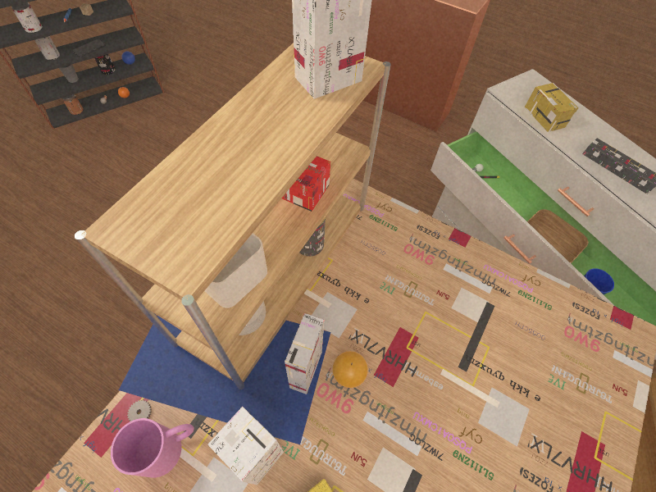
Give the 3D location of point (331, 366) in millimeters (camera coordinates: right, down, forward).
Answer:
(7, 240, 812)

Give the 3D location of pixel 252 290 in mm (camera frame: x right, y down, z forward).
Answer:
(-122, 73, 662)

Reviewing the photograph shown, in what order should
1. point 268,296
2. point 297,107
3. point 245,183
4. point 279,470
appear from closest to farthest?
point 245,183 < point 297,107 < point 279,470 < point 268,296

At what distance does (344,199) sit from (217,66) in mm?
2000

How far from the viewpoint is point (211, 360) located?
79.1cm

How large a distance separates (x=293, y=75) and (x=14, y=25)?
6.716 ft

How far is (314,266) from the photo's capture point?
0.910m

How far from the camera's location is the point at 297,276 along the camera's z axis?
89.4 centimetres

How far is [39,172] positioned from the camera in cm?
206.3

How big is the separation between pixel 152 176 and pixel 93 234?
0.341 ft

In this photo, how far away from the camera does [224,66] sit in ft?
8.431

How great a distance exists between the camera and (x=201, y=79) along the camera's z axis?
249.4 cm

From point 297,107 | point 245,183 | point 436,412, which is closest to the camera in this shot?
point 245,183

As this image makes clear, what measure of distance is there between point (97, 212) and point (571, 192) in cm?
197.6

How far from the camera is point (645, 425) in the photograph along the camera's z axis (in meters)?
1.248

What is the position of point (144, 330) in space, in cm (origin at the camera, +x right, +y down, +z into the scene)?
(-74.6, 34.2, 165.1)

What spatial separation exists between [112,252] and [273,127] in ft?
0.901

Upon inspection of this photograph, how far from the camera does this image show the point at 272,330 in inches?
32.59

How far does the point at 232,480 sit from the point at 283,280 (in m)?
0.383

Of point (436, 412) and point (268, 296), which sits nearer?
point (436, 412)

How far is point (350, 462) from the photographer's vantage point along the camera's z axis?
72.4 cm

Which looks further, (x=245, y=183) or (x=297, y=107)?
(x=297, y=107)
